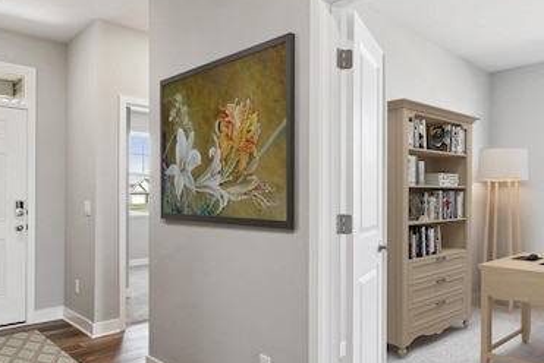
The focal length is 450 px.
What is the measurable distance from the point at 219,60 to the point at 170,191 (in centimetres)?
85

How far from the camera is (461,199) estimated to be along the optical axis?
3.86m

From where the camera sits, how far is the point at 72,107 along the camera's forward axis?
14.3ft

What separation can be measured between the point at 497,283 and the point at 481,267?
14 centimetres

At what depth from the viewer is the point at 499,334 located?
3542mm

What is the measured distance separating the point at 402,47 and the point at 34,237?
12.2 feet

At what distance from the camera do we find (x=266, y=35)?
214 cm

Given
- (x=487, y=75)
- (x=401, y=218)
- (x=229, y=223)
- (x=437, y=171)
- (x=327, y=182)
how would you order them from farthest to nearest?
(x=487, y=75) > (x=437, y=171) > (x=401, y=218) > (x=229, y=223) > (x=327, y=182)

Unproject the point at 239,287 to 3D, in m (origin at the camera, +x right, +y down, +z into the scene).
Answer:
(-0.15, 0.53, 2.25)

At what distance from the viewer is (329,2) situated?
1839mm

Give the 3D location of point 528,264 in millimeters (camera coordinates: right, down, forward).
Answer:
(1687, 546, 2815)

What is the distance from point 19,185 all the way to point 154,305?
2106 millimetres

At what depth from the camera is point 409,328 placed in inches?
125

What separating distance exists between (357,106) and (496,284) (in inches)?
67.0

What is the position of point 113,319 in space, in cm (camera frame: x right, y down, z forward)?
(-132, 117, 388)

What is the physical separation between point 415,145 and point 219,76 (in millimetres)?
1740

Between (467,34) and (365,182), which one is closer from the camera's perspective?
(365,182)

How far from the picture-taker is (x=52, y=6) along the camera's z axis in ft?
12.0

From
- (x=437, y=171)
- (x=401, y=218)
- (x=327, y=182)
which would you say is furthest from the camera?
(x=437, y=171)

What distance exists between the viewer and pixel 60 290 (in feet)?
14.5

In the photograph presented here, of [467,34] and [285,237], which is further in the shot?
[467,34]

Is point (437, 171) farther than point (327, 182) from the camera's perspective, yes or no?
Yes

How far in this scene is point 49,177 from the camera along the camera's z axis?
4.39m
